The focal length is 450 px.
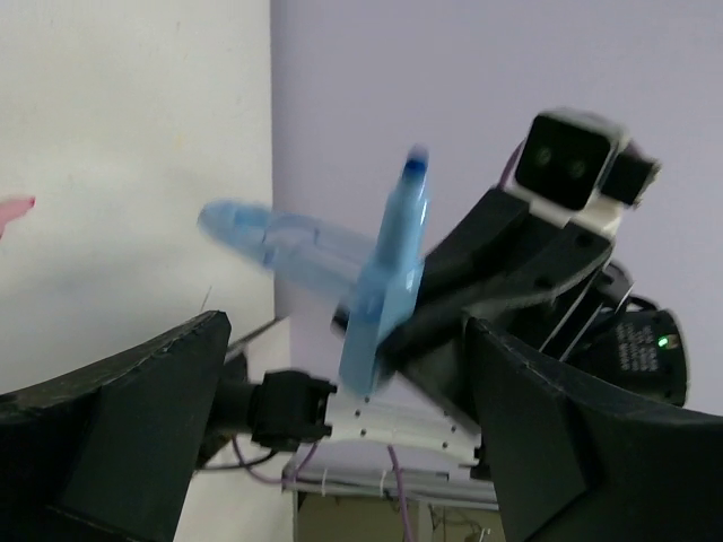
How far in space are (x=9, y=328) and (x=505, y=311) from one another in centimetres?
31.1

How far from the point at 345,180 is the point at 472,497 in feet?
1.94

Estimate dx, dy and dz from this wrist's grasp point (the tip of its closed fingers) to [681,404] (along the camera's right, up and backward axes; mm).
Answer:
(175, -52, -82)

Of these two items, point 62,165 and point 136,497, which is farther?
point 62,165

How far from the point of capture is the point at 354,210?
76.6 cm

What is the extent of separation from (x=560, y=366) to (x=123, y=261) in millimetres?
393

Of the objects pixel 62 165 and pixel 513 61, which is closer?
pixel 62 165

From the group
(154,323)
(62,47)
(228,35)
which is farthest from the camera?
(228,35)

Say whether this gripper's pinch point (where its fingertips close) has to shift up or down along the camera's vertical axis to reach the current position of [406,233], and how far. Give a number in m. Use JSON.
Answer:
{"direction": "up", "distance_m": 0.027}

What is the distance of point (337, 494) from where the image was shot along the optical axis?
814 millimetres

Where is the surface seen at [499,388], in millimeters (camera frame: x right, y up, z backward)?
(36, -29, -114)

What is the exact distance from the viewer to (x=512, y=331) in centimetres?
18.5

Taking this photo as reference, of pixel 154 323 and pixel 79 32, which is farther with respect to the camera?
pixel 154 323

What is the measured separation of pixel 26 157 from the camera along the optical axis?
11.74 inches

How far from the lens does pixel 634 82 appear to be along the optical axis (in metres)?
0.66

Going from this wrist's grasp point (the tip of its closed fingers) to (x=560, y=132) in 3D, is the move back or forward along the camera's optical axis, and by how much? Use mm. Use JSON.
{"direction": "forward", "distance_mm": 62}

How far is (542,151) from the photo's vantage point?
0.22 meters

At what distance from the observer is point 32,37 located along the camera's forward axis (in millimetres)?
302

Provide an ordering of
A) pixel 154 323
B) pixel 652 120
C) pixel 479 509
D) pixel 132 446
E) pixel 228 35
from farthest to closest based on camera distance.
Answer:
pixel 479 509 → pixel 652 120 → pixel 228 35 → pixel 154 323 → pixel 132 446

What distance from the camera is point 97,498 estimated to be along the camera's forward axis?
0.266 ft

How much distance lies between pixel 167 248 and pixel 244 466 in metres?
0.32

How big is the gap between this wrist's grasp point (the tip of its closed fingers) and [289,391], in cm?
36.2

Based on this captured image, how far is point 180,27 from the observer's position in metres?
0.47

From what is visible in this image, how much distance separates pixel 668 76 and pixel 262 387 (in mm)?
723

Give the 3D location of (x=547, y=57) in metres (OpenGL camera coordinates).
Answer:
(0.289, 0.339, -0.683)

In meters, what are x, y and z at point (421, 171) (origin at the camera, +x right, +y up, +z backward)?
(0.015, 0.025, -0.108)
